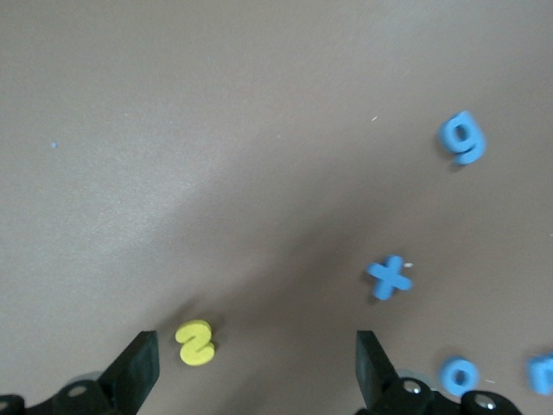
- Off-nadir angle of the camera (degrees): 9
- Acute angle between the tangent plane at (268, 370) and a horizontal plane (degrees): 0
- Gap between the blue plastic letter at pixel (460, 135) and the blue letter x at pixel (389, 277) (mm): 79
